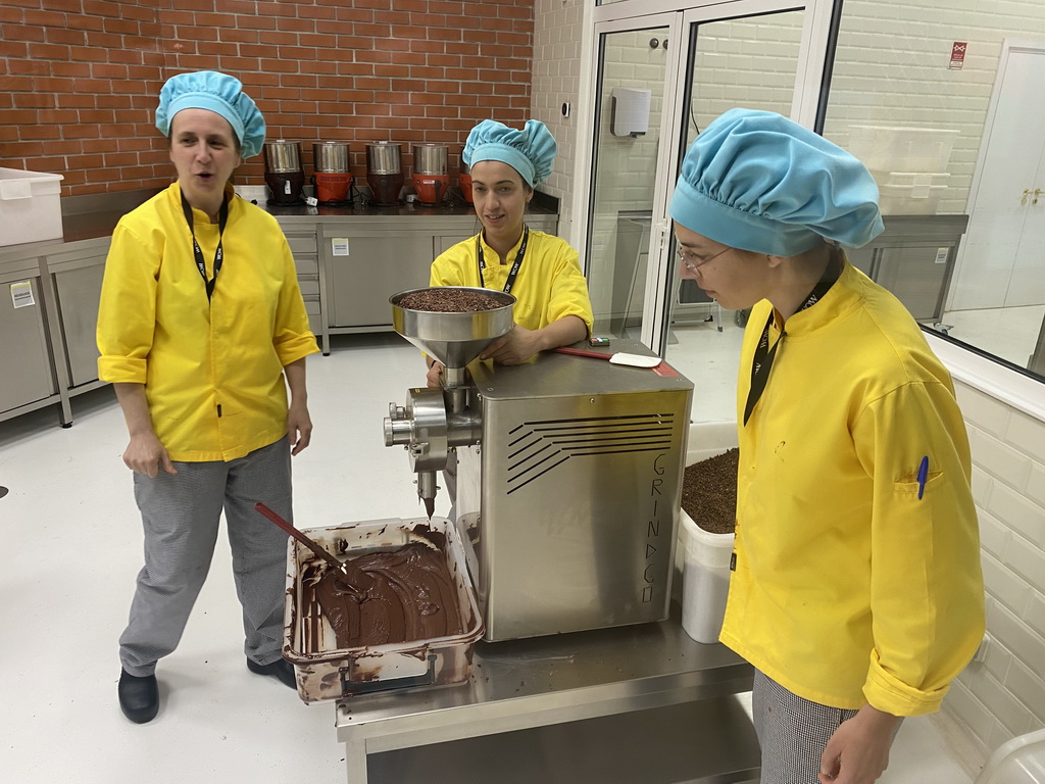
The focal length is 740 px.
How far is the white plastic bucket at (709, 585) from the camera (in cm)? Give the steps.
Edge pixels: (683, 509), (714, 643)
Physical size ≈ 27.0 cm
Size in the image = √((714 - 683)² + (643 - 509)²) = 138 px
Distance = focal length · physical size / size in the image = 740 · 27.0 / 138 = 144.8 cm
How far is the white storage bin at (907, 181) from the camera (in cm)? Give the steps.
Edge pixels: (873, 176), (949, 176)
Physical size ≈ 28.8 cm
Size in the image = 949 - 873 = 76 px
Distance = focal length · physical size / size in the image = 740 · 28.8 / 76 = 280.4 cm
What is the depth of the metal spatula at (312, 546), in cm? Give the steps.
Edge pixels: (254, 507), (369, 587)
Physical size ≈ 30.0 cm
Size in the image = √((369 - 254)² + (587 - 507)²) = 140 px
Distance = focal length · physical size / size in the image = 740 · 30.0 / 140 = 158.6 cm
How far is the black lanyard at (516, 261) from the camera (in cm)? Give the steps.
Edge pixels: (524, 224), (479, 286)
Physical size ≈ 20.3 cm
Size in the image = √((524 - 479)² + (286 - 224)²) = 77 px
Distance = focal length · physical size / size in the image = 740 · 20.3 / 77 = 195.1 cm
